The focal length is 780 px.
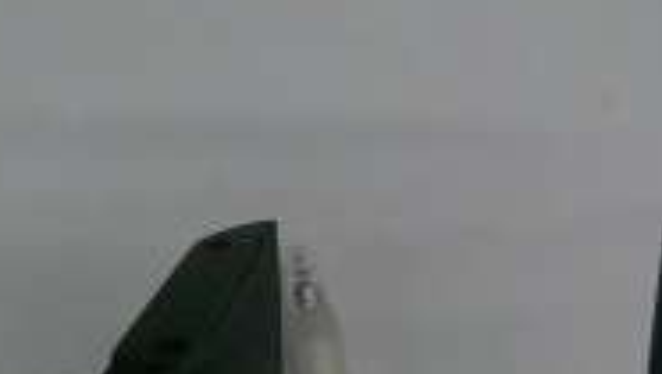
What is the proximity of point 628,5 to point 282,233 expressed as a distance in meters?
0.148

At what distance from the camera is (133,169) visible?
0.190m

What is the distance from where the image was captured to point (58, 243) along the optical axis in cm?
17.8

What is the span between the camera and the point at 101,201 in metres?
0.185

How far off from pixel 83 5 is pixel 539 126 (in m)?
0.126

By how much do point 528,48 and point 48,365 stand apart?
16.0cm

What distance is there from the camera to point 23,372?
16.3cm

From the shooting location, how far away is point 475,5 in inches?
9.45

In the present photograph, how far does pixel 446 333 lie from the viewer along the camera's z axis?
187 mm

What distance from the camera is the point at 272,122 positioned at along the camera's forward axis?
8.06 inches

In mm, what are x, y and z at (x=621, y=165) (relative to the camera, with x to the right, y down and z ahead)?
(86, -7, 224)

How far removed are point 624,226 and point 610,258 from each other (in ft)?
0.040

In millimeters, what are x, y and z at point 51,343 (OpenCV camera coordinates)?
(-58, 33, 167)

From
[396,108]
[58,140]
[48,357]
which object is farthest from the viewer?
[396,108]

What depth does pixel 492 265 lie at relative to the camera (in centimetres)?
19.8

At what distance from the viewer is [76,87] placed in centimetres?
19.7

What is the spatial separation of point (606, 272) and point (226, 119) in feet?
0.358

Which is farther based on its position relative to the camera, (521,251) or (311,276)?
(521,251)

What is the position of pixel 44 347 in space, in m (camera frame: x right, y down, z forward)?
(-0.060, 0.034, 0.167)

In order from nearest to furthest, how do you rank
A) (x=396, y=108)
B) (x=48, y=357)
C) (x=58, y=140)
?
1. (x=48, y=357)
2. (x=58, y=140)
3. (x=396, y=108)

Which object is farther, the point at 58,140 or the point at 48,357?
the point at 58,140

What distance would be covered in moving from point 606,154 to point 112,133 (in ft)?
0.450

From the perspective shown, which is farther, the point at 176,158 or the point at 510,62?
the point at 510,62
